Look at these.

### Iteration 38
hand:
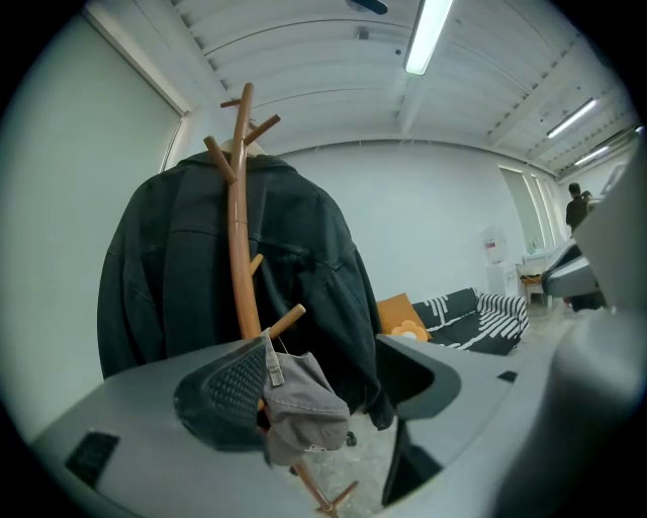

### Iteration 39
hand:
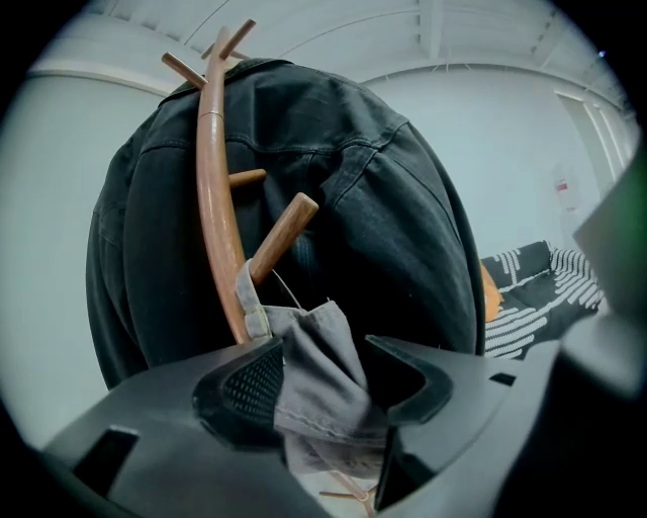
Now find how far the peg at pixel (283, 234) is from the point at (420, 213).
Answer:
10.9 centimetres
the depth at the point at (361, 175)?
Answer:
13.0 centimetres
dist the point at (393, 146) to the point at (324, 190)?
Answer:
8.9 centimetres
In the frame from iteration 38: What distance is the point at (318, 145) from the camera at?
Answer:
171.2 centimetres
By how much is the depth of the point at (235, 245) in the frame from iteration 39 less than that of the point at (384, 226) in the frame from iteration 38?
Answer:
155.6 centimetres
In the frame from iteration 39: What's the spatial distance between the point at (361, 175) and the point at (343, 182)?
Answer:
1.9 centimetres
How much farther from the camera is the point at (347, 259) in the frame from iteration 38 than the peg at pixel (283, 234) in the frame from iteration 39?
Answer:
21.4 centimetres
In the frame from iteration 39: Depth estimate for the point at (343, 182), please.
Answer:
13.8 centimetres
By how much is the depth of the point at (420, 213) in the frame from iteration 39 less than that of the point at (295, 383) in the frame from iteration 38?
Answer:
7.5 centimetres
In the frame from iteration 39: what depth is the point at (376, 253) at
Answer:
11.5 centimetres
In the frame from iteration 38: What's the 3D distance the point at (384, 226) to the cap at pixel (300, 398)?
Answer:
178.4 centimetres
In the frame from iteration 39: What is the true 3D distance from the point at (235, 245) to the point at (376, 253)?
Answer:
12.1 centimetres
